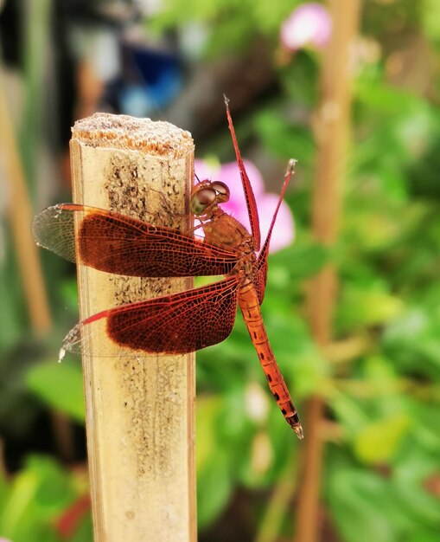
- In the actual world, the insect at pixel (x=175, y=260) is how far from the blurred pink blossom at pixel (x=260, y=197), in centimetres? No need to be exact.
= 14
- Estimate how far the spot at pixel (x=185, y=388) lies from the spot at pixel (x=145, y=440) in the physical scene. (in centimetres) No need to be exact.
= 1
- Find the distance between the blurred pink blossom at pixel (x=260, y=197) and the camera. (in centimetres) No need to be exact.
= 29
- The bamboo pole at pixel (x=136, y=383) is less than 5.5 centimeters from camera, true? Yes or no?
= no
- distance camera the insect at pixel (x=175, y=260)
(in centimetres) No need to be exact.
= 15
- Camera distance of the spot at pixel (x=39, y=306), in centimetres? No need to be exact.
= 42
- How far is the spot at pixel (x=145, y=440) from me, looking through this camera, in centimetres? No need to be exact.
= 13
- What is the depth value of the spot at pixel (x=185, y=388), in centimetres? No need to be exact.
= 14
